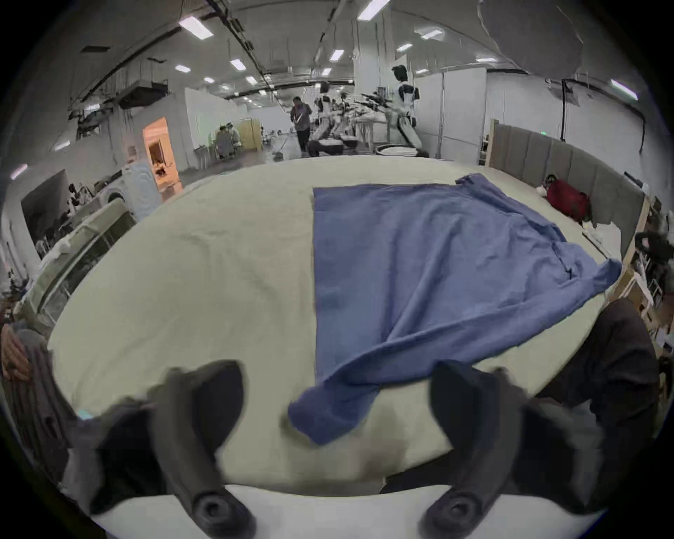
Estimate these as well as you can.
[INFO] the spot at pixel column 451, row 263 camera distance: 22.2 cm
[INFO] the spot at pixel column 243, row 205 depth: 42.4 cm
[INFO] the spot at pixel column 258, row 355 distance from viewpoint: 14.9 cm
